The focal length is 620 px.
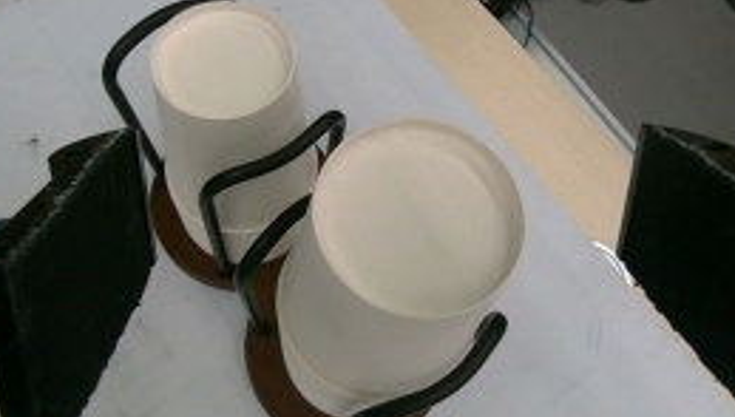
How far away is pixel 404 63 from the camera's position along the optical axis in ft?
1.362

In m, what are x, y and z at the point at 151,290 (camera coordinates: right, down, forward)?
(-0.120, 0.046, 0.339)

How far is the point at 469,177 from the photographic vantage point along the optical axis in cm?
16.5

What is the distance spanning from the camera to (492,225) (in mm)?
161

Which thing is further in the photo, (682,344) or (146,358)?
(682,344)

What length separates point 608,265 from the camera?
37.4cm

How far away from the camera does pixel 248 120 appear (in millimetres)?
222

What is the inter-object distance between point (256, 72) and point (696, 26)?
1362 millimetres

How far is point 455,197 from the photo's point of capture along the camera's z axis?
163 mm

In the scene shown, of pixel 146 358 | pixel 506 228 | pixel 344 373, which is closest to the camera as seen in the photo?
pixel 506 228

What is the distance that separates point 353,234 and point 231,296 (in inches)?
8.04

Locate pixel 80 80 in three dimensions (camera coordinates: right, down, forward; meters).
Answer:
(-0.184, -0.082, 0.384)

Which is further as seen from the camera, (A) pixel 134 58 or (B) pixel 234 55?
(A) pixel 134 58

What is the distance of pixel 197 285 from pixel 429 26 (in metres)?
0.252

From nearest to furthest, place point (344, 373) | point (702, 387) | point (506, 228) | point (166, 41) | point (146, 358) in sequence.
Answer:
point (506, 228) < point (344, 373) < point (166, 41) < point (146, 358) < point (702, 387)

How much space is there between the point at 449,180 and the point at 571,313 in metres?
0.227

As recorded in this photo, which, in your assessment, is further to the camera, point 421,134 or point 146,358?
point 146,358

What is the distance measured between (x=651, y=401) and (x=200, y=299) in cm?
25.3

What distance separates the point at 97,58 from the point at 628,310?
36.4 centimetres

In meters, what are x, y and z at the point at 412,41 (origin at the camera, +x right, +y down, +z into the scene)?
(0.031, -0.115, 0.424)

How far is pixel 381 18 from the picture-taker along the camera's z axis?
1.405 ft

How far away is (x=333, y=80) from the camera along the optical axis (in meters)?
0.404

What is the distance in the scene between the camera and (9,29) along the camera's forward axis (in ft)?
1.291
